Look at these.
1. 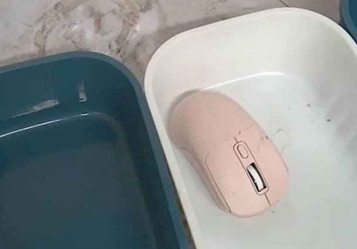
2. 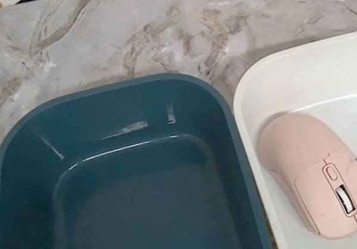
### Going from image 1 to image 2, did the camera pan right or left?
left

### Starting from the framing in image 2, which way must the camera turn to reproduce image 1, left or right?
right

